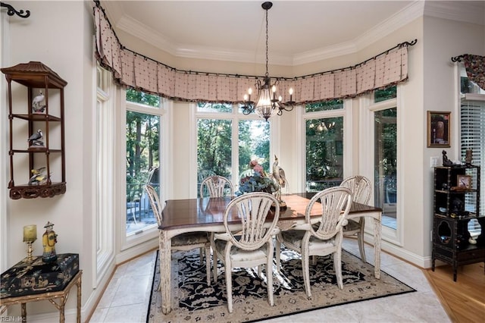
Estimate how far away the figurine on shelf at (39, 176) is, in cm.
177.7
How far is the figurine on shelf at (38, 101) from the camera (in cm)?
179.4
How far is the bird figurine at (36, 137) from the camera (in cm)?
176.0
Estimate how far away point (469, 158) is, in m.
2.777
